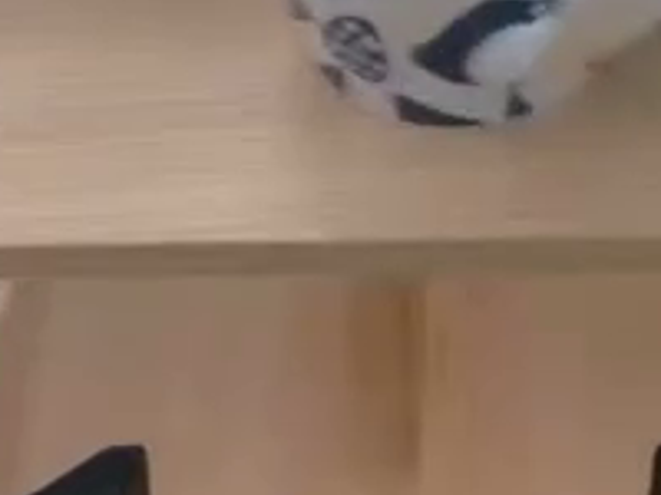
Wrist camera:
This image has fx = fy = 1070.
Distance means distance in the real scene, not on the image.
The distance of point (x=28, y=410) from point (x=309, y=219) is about 0.178 m.
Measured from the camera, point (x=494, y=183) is 0.207 m away.
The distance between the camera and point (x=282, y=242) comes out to 0.204 m.
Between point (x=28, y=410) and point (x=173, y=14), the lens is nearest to point (x=173, y=14).
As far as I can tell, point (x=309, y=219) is 0.206 m from the camera.
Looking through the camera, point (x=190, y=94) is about 0.225 m away.
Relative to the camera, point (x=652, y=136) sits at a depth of 0.210 m.
